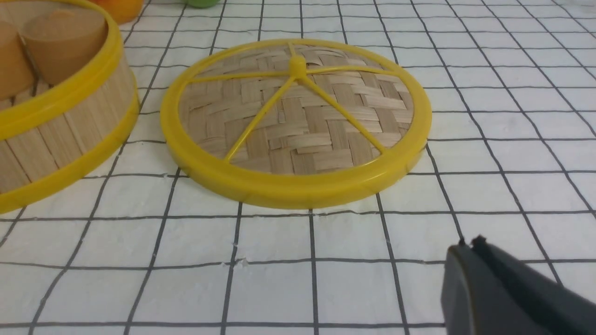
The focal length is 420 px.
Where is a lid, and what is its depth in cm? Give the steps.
Pixel: (298, 125)
Edges: (160, 123), (430, 123)
Apparent size = 430 - 160 = 270 px
Actual size ~ 20.8 cm
Distance = focal length * actual size / apparent size = 420 * 20.8 / 270 = 32.4 cm
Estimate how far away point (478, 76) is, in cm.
41.3
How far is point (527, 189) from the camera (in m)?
0.303
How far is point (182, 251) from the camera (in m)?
0.262
